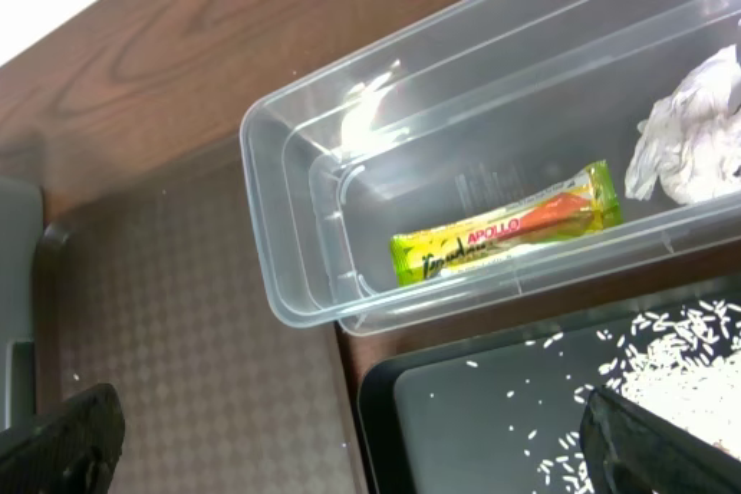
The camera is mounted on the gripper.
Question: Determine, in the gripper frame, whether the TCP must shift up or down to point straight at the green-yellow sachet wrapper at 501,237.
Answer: down

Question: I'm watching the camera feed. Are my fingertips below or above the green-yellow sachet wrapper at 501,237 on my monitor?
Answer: below

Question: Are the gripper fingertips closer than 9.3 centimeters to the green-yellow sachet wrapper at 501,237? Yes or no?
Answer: no

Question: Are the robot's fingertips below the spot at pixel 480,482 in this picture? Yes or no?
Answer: no

